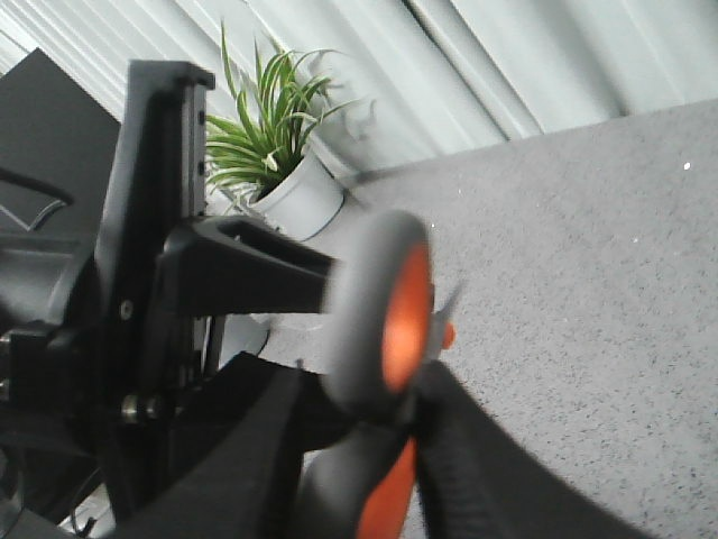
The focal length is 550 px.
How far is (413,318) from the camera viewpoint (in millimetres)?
94

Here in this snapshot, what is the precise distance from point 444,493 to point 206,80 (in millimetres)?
143

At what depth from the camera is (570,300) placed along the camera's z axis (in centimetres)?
51.2

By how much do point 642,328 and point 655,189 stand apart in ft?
0.565

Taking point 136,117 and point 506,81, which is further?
point 506,81

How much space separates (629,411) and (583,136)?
0.411m

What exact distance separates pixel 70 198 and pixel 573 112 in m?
0.649

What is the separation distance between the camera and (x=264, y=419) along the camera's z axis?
0.295ft

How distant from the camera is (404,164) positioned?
108.2 centimetres

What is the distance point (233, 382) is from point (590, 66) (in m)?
0.640

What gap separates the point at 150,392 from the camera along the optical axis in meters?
0.167

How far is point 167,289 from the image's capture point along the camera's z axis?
0.162 meters

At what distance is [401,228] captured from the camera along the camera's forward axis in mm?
102

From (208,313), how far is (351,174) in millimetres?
1114

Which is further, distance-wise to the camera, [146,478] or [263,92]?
[263,92]

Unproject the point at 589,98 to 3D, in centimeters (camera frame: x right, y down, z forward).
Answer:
(28.0, -19.7, 68.5)

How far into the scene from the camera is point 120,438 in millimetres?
164

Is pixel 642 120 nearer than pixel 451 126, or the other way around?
pixel 642 120

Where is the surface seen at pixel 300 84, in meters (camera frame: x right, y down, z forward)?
(-0.119, -0.326, 1.038)

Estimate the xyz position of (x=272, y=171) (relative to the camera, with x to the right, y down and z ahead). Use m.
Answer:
(-0.185, -0.175, 1.112)

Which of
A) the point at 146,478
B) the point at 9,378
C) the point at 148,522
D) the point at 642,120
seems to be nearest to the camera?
the point at 148,522

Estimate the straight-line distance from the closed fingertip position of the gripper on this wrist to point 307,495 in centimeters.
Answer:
2.7

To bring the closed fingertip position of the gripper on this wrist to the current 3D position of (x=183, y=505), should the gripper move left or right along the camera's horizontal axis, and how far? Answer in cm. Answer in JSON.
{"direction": "left", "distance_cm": 2.3}

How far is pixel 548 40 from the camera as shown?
2.149 ft

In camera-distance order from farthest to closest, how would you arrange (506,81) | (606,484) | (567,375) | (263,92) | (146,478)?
(263,92) > (506,81) > (567,375) > (606,484) > (146,478)

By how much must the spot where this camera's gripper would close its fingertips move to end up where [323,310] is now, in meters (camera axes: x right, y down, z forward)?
(-0.013, -0.015, 0.056)

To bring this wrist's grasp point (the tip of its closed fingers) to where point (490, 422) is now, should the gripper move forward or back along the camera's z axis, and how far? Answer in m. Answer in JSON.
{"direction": "back", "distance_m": 0.029}
